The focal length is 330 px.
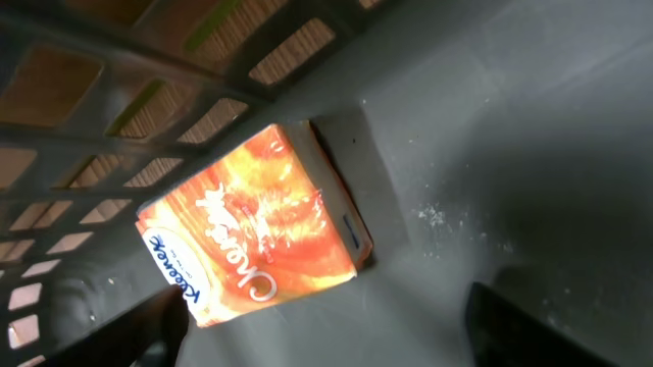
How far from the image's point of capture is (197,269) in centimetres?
10.6

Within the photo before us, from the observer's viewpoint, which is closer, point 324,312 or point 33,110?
point 33,110

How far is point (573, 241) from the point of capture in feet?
0.306

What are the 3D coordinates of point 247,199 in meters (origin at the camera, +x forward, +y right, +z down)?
(0.095, -0.023, 0.004)

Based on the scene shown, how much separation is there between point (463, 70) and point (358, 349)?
0.105 meters

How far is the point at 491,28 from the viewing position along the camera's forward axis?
0.312 ft

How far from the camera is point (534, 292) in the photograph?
9.9 cm

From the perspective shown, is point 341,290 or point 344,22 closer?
point 344,22

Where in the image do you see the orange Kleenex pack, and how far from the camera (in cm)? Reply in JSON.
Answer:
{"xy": [251, 224], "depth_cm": 9.6}

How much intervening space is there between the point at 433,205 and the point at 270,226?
5.3cm

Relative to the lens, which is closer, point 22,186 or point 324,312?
point 22,186

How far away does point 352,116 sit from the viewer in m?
0.116

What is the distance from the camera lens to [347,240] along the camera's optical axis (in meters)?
0.095

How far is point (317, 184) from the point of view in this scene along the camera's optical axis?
0.300ft

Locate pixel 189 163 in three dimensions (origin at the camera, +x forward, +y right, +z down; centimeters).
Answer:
(13.4, -5.6, -0.9)

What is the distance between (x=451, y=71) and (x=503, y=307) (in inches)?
2.67

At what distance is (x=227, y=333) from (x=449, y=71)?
145mm

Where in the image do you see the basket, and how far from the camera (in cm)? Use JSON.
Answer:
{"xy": [531, 121], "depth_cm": 9.4}

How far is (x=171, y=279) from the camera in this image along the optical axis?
111mm
